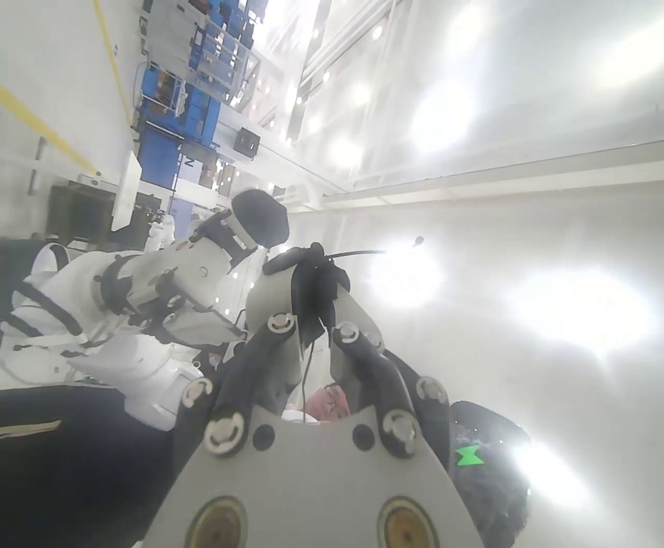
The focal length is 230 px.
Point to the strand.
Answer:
[363, 252]

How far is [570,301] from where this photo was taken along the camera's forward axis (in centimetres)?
286.4

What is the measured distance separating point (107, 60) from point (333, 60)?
465.0cm

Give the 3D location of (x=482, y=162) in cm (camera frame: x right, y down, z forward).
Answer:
(245.8, -165.4, 349.1)

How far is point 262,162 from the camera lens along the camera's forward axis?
5.290 m

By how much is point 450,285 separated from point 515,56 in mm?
3345

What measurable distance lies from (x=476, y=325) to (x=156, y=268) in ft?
14.140

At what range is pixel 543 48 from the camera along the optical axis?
3.015 metres

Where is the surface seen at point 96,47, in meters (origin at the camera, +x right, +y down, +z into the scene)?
(-2.341, -2.356, 2.421)

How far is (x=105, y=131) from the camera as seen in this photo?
120.87 inches

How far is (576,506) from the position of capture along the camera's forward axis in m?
2.523

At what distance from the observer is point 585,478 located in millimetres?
2528

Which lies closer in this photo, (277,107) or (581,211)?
(581,211)

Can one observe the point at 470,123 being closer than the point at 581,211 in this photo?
No

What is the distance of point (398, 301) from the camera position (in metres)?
4.494

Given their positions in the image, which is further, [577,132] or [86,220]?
[577,132]

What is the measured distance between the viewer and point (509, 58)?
3.280m

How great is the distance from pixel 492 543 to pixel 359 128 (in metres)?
6.086
